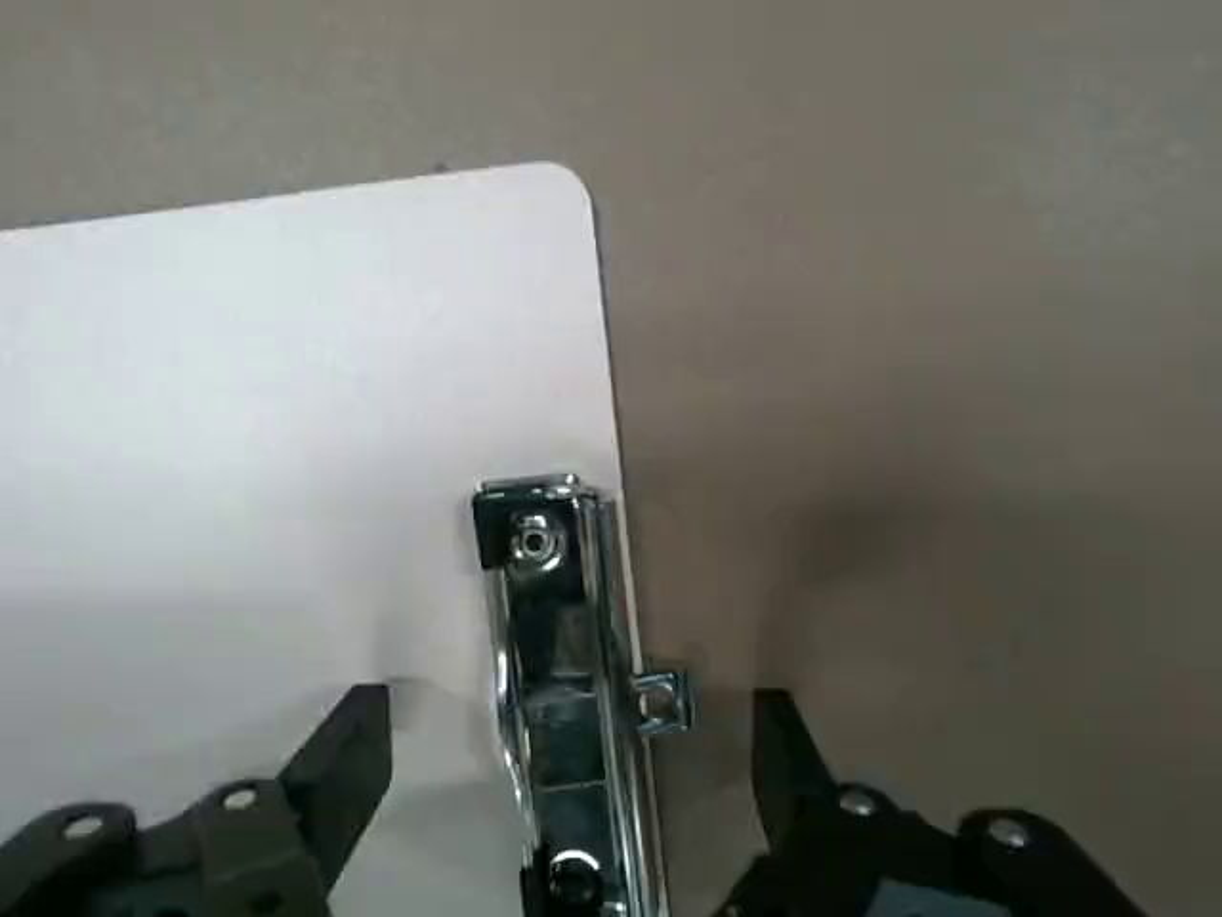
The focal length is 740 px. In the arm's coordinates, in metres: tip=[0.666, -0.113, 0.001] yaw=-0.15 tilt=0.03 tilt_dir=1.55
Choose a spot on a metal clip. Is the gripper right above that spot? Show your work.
Metal clip: at (579, 711)
Going straight down, the gripper lands at: (575, 709)
Gap right in the picture ≈ 0.002 m
Gap up in the picture ≈ 0.003 m
Picture right, in the arm's axes = (cos(yaw), sin(yaw)) = (cos(-0.15), sin(-0.15)) = (0.989, -0.149)
Picture up, in the arm's axes = (-sin(yaw), cos(yaw)) = (0.149, 0.989)
Move = gap right × picture right + gap up × picture up = 0.002 × (0.989, -0.149) + 0.003 × (0.149, 0.989) = (0.002, 0.003) m
Target = tip + move = (0.666, -0.113) + (0.002, 0.003) = (0.668, -0.110) m
Length of the move = √(0.002² + 0.003²) = 0.004 m
Lined up (within 0.02 m)? 0.004 < 0.02, so yes
